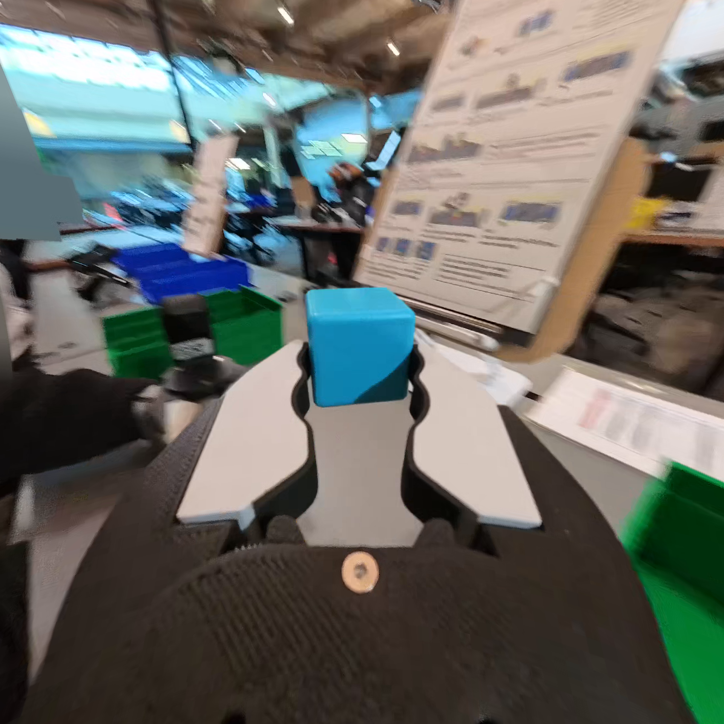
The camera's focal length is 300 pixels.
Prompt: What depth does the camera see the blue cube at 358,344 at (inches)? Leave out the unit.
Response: 5

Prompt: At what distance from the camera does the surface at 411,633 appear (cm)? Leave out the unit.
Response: 4

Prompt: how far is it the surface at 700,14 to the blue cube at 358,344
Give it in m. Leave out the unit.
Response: 6.88

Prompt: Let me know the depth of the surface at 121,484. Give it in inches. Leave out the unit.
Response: 15

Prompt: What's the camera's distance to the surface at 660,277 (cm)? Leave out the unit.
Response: 162

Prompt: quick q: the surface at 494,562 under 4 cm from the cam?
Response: nope

